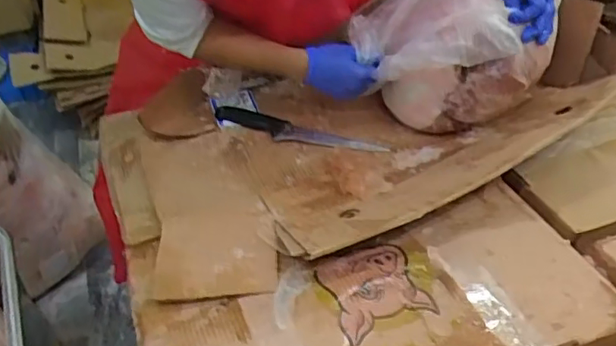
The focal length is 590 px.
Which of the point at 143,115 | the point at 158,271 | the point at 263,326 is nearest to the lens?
the point at 263,326

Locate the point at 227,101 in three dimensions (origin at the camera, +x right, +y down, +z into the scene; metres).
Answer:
(-0.144, -0.128, 1.055)

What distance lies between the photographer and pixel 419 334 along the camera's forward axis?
709mm

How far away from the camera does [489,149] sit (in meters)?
0.916

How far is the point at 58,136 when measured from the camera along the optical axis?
241.0cm

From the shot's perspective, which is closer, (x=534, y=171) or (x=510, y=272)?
(x=510, y=272)

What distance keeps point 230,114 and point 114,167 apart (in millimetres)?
215

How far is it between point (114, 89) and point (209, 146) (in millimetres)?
358

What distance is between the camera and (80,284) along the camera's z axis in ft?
5.600

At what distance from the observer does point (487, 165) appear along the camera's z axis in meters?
0.844

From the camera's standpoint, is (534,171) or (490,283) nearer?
(490,283)

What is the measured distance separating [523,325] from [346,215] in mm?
272

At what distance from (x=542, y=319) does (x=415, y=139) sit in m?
0.389

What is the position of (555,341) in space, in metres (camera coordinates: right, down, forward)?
(0.290, 0.197, 0.694)

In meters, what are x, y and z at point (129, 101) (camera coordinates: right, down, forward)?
(-0.378, -0.152, 1.256)

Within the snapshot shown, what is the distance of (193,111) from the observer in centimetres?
107.7

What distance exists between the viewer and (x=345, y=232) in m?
0.783

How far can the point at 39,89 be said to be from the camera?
2178 mm

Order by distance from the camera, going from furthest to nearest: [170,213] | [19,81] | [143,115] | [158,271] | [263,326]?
[19,81] → [143,115] → [170,213] → [158,271] → [263,326]

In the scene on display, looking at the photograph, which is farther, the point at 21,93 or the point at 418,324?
the point at 21,93

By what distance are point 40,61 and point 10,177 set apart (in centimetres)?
89.9

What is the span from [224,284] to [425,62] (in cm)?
43.1

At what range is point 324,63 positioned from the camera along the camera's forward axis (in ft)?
3.124
